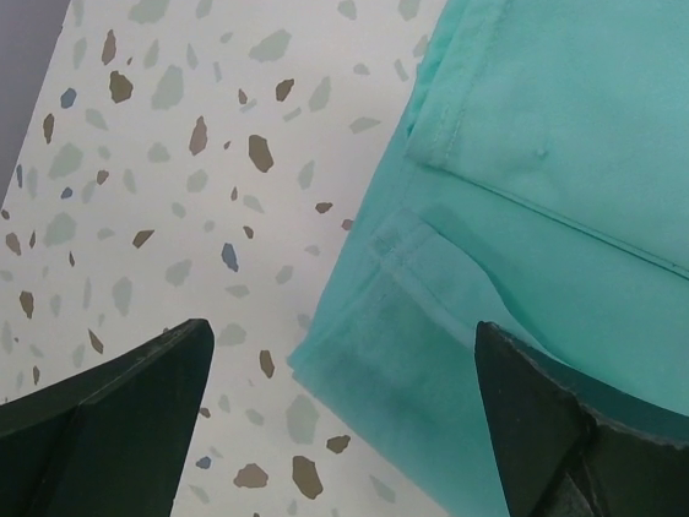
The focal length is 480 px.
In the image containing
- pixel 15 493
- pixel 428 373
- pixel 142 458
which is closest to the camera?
pixel 15 493

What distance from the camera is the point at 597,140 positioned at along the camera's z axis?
0.532 feet

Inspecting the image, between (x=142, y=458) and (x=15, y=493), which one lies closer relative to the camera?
(x=15, y=493)

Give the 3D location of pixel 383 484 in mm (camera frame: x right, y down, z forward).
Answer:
(17, 101, 213)

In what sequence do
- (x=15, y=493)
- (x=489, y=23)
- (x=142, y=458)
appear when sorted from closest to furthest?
(x=15, y=493), (x=142, y=458), (x=489, y=23)

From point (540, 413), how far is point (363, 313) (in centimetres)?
12.1

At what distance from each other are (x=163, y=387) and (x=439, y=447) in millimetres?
124

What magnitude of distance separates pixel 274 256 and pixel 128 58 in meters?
0.16

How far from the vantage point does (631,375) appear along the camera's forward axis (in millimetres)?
166

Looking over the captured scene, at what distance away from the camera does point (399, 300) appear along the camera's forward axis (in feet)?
0.67

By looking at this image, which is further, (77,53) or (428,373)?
(77,53)

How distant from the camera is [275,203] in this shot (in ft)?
0.78

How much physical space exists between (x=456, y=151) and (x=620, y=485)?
0.14m

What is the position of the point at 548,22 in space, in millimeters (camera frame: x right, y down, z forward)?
(74, -85, 167)

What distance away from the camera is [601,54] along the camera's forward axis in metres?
0.16

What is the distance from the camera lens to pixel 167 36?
0.27m

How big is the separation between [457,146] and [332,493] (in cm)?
16.7

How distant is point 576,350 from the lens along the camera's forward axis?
0.574ft

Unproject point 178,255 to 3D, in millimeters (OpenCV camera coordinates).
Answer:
(-92, -2, 269)

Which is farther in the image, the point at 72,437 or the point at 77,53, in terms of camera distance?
the point at 77,53

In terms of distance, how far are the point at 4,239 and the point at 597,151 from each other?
37.9cm

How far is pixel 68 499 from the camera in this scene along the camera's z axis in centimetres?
7.9

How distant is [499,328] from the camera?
133 millimetres
